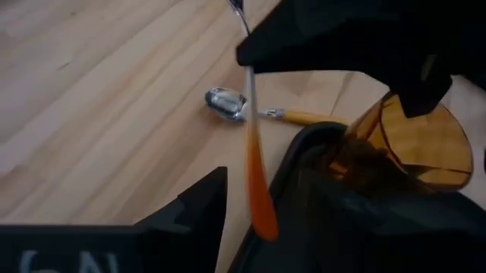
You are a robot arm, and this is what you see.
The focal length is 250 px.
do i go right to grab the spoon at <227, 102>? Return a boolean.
False
